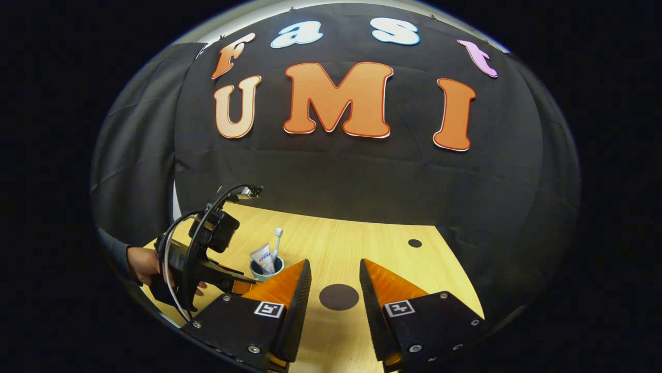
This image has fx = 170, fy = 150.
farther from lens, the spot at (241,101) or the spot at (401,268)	the spot at (241,101)
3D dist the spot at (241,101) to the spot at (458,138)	84.0 cm
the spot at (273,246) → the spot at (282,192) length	27.3 cm
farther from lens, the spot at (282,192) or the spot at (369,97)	the spot at (282,192)
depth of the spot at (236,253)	42.4 cm
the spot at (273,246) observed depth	48.2 cm
